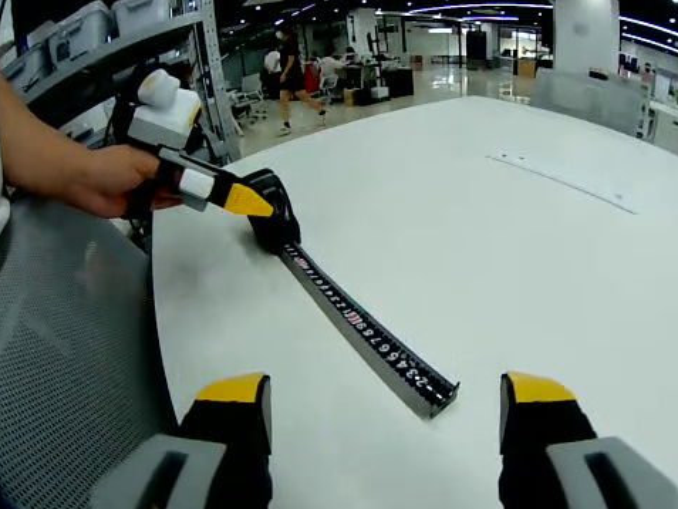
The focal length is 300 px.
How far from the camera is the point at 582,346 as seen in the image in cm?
17.6

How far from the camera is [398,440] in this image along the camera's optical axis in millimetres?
166

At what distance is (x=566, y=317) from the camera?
20.1cm

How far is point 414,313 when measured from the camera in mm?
247

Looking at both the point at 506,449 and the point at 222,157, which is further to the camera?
the point at 222,157

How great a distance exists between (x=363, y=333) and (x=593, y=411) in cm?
18.9

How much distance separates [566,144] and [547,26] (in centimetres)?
615.2

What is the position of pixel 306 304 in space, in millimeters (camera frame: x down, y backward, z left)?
(47, -278, 31)

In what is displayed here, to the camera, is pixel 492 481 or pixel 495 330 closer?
pixel 492 481

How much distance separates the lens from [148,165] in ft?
0.79

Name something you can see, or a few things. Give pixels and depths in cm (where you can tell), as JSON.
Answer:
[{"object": "case", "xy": [272, 216]}, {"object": "blade", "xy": [370, 337], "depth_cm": 22.3}]

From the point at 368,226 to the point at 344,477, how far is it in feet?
0.90

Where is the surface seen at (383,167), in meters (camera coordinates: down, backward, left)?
(-0.150, -0.498, -0.074)

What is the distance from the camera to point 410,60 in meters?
4.89

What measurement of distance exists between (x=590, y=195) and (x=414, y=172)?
0.29 meters

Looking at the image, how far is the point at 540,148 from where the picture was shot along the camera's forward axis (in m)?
0.49

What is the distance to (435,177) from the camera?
442mm

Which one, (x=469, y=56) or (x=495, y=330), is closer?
(x=495, y=330)
